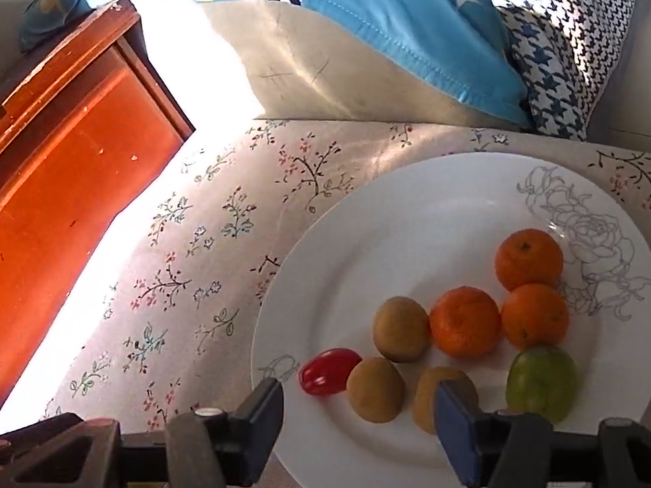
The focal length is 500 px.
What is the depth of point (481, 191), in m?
0.266
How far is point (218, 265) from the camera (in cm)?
33.5
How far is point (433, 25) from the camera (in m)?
0.259
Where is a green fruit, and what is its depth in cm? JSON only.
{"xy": [540, 383], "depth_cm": 17.5}
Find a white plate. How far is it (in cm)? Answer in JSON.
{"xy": [429, 186], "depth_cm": 28.1}
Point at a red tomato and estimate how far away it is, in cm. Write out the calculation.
Position in the image: (330, 371)
Edges: (313, 395), (339, 348)
Span in the image = √((339 - 313)² + (395 - 348)²) = 54 px
Real span ≈ 2.6 cm
Distance from the camera = focal length · real span / span in the image = 500 · 2.6 / 54 = 24.1 cm
